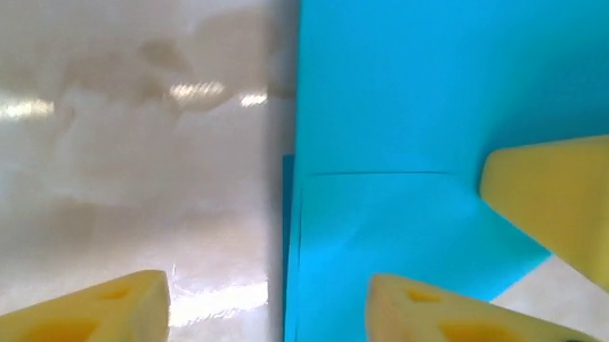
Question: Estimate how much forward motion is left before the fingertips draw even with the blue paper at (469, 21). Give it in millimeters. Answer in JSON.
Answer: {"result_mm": 72}

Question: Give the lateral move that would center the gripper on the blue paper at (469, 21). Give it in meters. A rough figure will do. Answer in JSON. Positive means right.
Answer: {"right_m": 0.06}

